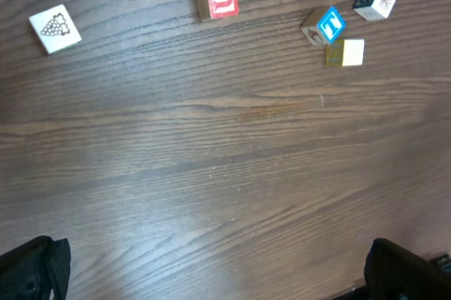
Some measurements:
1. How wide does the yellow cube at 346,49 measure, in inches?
1.2 in
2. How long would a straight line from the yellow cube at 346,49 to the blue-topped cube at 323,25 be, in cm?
4.4 cm
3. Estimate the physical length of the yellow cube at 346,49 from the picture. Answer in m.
0.043 m
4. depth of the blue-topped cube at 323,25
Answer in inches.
13.3 in
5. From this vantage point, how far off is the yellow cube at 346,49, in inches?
14.0 in
